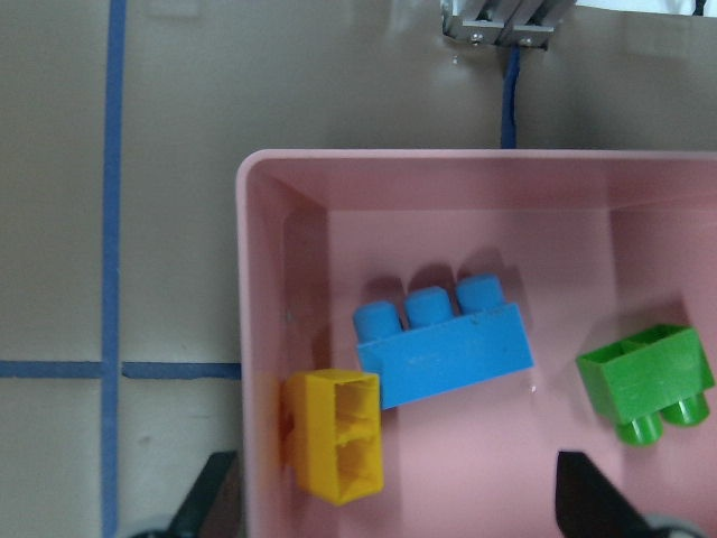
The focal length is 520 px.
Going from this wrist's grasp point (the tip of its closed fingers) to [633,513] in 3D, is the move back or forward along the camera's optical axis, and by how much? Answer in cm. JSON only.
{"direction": "back", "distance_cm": 4.9}

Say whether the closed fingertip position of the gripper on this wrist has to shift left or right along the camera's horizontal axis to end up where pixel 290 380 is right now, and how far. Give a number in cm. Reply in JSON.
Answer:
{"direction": "left", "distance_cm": 5.2}

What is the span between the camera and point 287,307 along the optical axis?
317 mm

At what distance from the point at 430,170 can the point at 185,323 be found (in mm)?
178

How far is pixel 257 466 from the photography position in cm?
22.0

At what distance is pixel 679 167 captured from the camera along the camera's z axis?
245 mm

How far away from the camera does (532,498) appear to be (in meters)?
0.327

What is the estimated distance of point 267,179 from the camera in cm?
24.0

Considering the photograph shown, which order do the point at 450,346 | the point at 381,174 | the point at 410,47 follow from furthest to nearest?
the point at 410,47
the point at 450,346
the point at 381,174

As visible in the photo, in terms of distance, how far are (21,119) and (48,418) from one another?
7.20 inches

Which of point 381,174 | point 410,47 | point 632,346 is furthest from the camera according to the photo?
point 410,47

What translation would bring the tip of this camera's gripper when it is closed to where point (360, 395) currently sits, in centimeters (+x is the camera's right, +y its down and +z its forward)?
(-1.3, 0.9, 11.6)

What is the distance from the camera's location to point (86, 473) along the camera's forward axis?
31.4 cm

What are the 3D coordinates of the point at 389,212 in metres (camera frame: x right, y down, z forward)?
(0.017, -0.037, 0.324)

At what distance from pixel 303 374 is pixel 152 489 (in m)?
0.127

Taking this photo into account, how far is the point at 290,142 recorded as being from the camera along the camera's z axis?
0.326 m

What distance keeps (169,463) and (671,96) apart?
0.397 metres

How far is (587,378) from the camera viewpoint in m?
0.322

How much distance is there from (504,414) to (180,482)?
20.4 cm

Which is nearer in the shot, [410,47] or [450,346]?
[450,346]

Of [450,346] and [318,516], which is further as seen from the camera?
[318,516]

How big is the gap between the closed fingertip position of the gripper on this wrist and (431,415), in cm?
16.9

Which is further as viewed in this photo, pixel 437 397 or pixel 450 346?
pixel 437 397

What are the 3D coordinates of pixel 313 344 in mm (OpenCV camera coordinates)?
(-30, 45, 319)

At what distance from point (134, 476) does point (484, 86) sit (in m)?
0.326

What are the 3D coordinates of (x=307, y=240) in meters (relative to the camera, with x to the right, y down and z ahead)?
(-0.033, -0.019, 0.320)

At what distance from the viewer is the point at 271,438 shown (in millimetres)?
258
